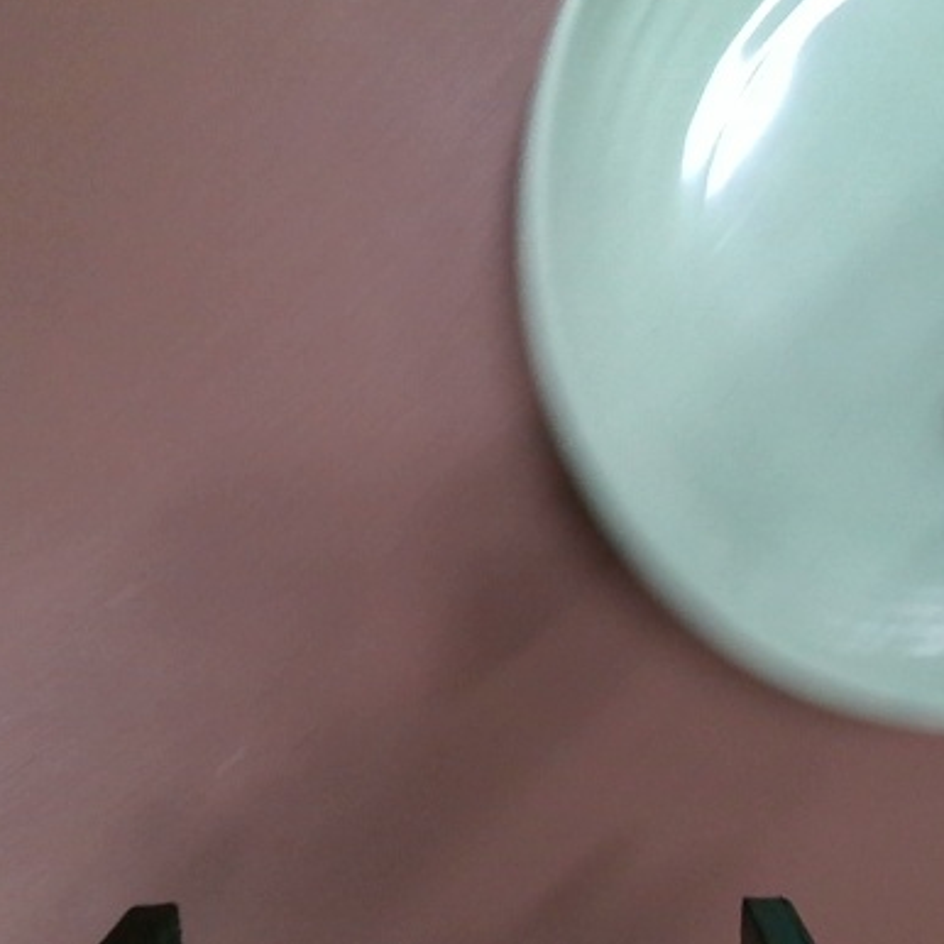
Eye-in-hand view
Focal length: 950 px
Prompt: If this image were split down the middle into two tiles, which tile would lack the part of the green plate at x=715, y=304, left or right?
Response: left

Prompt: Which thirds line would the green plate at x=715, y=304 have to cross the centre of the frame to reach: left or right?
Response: left

